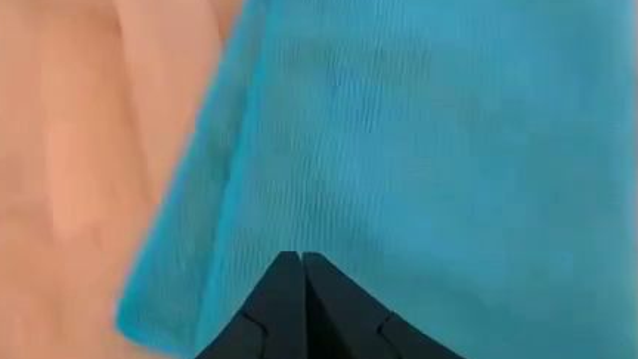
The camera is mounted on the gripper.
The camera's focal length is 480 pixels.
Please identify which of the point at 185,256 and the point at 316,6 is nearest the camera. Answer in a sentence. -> Between the point at 185,256 and the point at 316,6, the one closer to the camera is the point at 185,256.
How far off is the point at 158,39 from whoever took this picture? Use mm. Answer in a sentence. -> The point at 158,39 lies at roughly 221 mm from the camera.
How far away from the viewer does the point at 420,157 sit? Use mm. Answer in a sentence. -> The z-distance from the camera to the point at 420,157 is 176 mm.
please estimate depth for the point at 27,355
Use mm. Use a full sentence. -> The camera's distance to the point at 27,355 comes out to 165 mm.
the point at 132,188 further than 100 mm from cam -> Yes
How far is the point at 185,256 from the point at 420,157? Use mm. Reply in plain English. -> Straight-line distance, the point at 185,256 to the point at 420,157: 92 mm.
